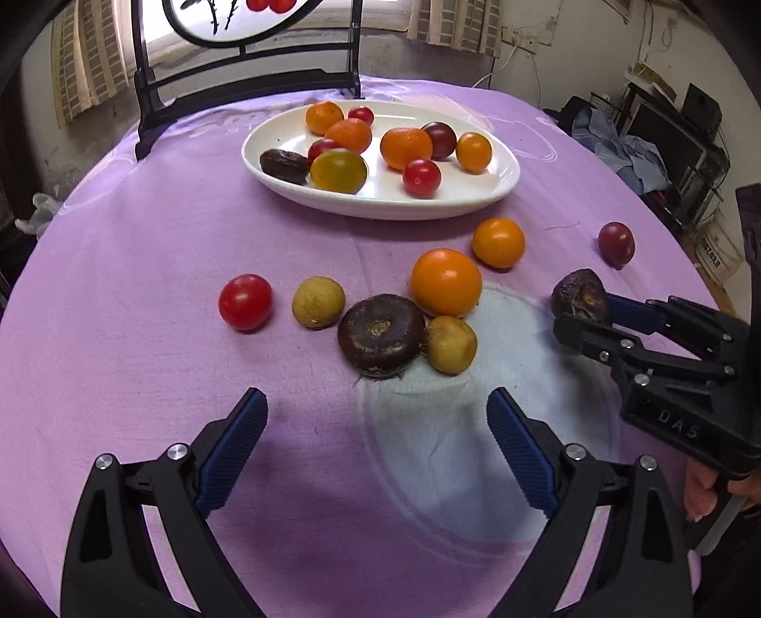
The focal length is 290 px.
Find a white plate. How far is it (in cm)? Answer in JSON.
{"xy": [395, 200], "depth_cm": 16.0}
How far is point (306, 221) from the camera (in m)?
0.200
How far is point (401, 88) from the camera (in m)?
0.413
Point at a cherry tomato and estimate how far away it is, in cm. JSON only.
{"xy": [247, 297], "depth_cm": 13.7}
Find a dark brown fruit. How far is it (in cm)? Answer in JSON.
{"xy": [381, 333], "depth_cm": 13.4}
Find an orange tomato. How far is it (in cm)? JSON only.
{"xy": [445, 282], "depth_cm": 14.2}
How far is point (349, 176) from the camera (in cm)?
18.4
